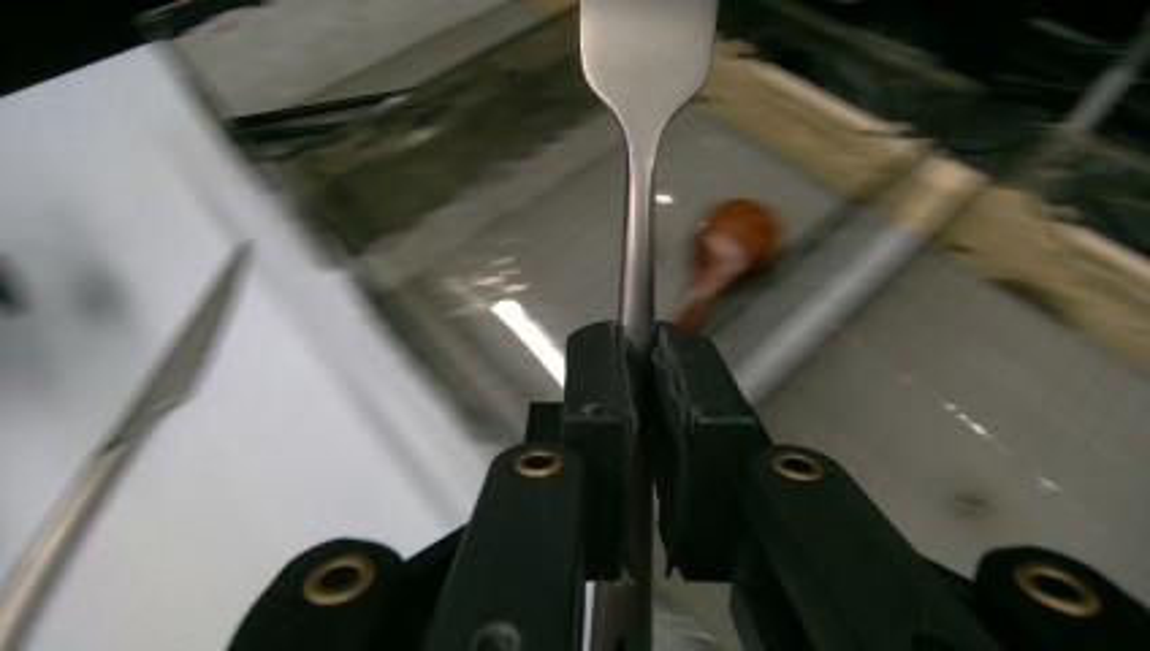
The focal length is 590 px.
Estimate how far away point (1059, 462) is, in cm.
24.1
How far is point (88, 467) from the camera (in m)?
0.253
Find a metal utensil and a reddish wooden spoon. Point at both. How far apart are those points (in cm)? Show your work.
Metal utensil: at (169, 386), depth ≈ 27.3 cm
Reddish wooden spoon: at (741, 234), depth ≈ 29.6 cm
Gap in the image plane ≈ 28.3 cm
Depth gap = 29.6 - 27.3 = 2.3 cm
Distance = √(gap in the image plane² + depth gap²) = √(28.3² + 2.3²) = 28.4 cm
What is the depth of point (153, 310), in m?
0.302
